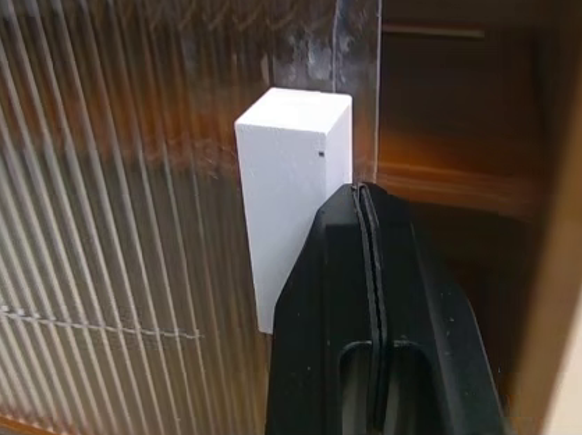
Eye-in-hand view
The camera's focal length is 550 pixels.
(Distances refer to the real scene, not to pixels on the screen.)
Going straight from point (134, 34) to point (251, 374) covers 96 mm.
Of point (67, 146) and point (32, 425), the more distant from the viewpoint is point (32, 425).
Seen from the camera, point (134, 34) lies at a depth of 114 mm.
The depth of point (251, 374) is 158 mm.
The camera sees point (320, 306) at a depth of 74 mm.
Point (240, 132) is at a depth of 97 mm.
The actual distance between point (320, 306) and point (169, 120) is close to 67 mm.
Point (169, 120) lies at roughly 122 mm from the camera.
